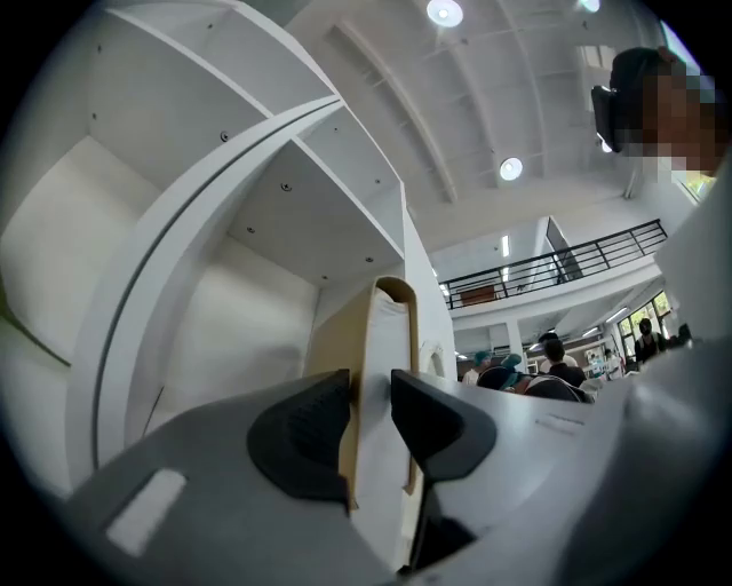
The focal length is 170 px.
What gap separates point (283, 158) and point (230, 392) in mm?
354

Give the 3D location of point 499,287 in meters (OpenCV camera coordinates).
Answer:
(3.248, -0.094, 3.652)

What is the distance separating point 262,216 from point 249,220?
2.8 cm

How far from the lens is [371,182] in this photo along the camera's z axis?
46.1 centimetres

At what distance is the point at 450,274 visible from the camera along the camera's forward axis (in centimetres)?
480.6

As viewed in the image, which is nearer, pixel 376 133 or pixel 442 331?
pixel 442 331

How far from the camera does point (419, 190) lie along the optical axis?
3.919 metres

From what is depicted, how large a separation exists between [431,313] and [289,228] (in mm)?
1241

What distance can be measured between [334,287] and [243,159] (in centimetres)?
32.2

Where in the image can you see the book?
(383, 326)

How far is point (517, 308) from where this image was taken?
2.913m

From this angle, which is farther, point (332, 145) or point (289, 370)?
point (332, 145)

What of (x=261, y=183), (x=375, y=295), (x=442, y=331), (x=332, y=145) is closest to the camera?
(x=375, y=295)

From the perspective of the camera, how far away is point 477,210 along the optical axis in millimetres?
3790

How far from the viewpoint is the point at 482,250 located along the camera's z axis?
14.143 ft

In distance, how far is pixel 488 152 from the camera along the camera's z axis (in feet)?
9.330

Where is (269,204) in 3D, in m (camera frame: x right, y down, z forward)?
(-0.141, -0.126, 0.214)

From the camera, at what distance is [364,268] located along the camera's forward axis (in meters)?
0.340
